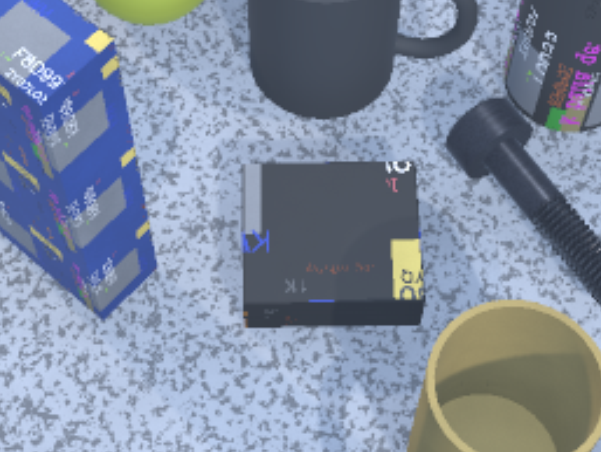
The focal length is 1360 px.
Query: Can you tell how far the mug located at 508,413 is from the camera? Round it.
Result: 60 cm.
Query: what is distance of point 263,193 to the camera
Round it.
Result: 62 cm.
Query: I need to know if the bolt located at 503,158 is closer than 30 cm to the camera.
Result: Nope.
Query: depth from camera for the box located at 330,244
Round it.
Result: 61 cm.
